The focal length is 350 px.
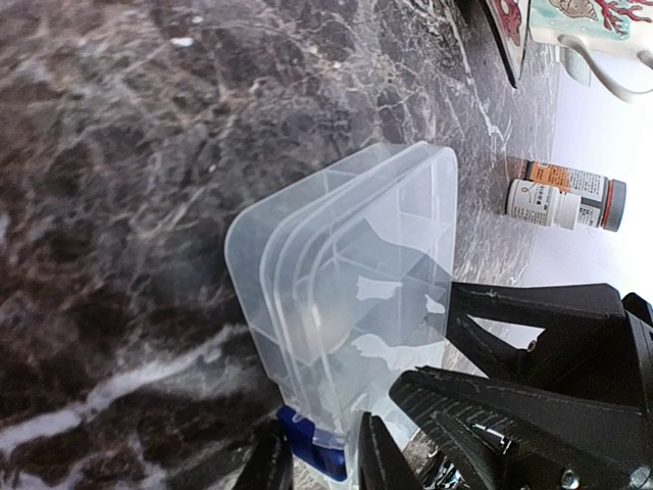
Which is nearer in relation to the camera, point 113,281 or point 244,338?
point 113,281

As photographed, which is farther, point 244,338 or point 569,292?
point 569,292

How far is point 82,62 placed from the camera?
0.037 meters

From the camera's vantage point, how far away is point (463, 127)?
0.145m

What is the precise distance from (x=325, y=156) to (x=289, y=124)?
1.4 centimetres

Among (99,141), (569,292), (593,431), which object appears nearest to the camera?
(99,141)

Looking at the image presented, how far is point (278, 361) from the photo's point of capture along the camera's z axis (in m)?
0.074

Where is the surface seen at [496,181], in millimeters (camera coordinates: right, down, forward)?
(119, -44, 211)

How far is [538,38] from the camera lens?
0.236m

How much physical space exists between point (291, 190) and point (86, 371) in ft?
0.175

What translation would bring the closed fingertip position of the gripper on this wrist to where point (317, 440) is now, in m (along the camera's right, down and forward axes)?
(-0.002, -0.008, -0.018)

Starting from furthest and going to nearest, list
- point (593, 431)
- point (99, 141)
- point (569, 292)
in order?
point (569, 292)
point (593, 431)
point (99, 141)

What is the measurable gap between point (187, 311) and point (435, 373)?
69 mm

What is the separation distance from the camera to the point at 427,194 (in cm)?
9.1

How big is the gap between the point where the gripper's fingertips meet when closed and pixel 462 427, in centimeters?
4.5

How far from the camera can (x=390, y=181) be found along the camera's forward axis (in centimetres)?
7.1

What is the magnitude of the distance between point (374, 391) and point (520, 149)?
26.2 cm

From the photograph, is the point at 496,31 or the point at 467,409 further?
the point at 496,31

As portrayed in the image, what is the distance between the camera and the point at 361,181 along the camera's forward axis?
71 mm

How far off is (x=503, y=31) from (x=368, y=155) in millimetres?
112

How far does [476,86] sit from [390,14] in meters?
0.086

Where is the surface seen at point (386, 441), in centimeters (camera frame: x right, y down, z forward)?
(1.7, 4.8, 7.6)

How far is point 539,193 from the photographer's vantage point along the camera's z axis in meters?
0.233

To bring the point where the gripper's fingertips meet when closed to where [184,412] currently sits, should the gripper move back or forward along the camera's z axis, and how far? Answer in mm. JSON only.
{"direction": "back", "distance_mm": 24}

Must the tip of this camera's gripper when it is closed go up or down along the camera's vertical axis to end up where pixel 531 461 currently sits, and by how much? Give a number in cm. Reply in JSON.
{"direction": "down", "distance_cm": 1.8}

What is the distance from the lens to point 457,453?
0.093 metres

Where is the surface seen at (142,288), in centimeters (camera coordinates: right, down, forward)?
(-3.0, 0.7, 5.5)
